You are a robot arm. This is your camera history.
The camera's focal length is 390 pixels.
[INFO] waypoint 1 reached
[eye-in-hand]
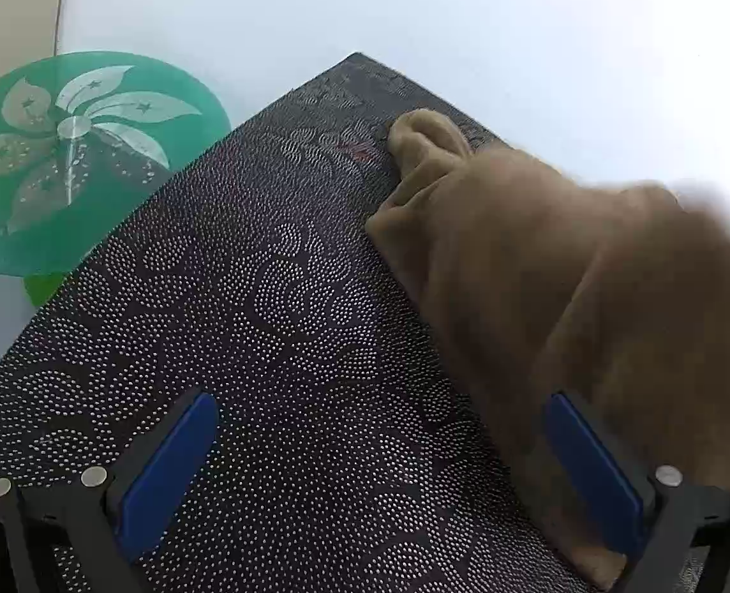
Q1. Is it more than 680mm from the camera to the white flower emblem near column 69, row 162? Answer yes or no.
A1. no

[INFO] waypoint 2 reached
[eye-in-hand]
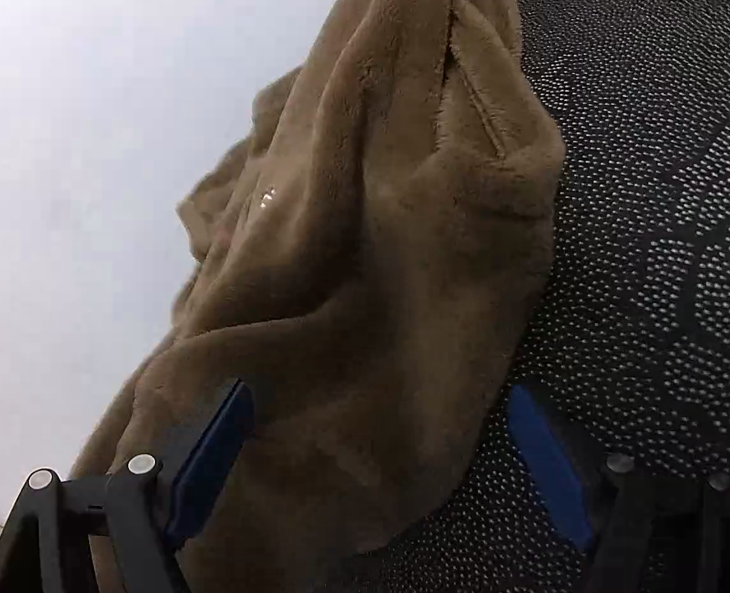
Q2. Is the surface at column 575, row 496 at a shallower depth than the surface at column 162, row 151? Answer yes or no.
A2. yes

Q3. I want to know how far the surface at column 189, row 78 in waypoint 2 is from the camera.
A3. 520mm

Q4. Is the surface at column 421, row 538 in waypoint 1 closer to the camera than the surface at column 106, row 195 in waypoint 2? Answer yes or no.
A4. yes

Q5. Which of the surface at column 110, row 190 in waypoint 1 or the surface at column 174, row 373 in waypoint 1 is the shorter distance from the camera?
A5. the surface at column 174, row 373 in waypoint 1

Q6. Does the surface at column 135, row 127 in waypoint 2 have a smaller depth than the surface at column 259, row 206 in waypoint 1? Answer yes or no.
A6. no

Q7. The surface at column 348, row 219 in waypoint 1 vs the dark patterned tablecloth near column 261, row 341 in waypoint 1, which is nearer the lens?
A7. the dark patterned tablecloth near column 261, row 341 in waypoint 1

